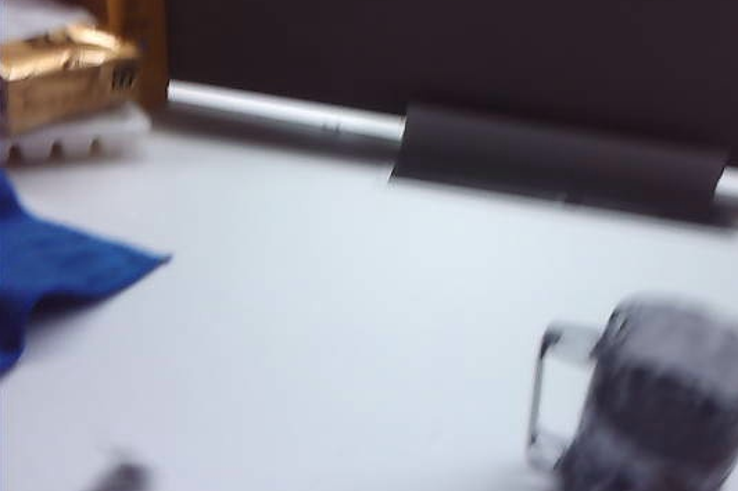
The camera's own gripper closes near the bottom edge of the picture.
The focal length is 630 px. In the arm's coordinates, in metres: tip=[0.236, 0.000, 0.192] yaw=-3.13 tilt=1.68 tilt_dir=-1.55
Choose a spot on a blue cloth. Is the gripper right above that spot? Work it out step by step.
Blue cloth: pixel (54, 268)
Where the gripper would land: below the image
Error right in the image ≈ -0.240 m
Error up in the image ≈ 0.298 m
Image right, in the arm's axes = (cos(yaw), sin(yaw)) = (cos(-3.13), sin(-3.13)) = (-1.000, -0.012)
Image up, in the arm's axes = (-sin(yaw), cos(yaw)) = (0.012, -1.000)
Move = error right × image right + error up × image up = -0.240 × (-1.000, -0.012) + 0.298 × (0.012, -1.000) = (0.244, -0.295) m
Target = tip + move = (0.236, 0.000) + (0.244, -0.295) = (0.480, -0.295) m
Distance to move = √(0.244² + (-0.295)²) = 0.383 m
Lined up (within 0.02 m)? 0.383 ≥ 0.02, so no
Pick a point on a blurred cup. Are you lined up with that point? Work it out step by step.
Blurred cup: pixel (672, 408)
Where the gripper would land: below the image
Error right in the image ≈ 0.110 m
Error up in the image ≈ 0.144 m
Image right, in the arm's axes = (cos(yaw), sin(yaw)) = (cos(-3.13), sin(-3.13)) = (-1.000, -0.012)
Image up, in the arm's axes = (-sin(yaw), cos(yaw)) = (0.012, -1.000)
Move = error right × image right + error up × image up = 0.110 × (-1.000, -0.012) + 0.144 × (0.012, -1.000) = (-0.108, -0.145) m
Target = tip + move = (0.236, 0.000) + (-0.108, -0.145) = (0.128, -0.145) m
Distance to move = √((-0.108)² + (-0.145)²) = 0.181 m
Lined up (within 0.02 m)? 0.181 ≥ 0.02, so no
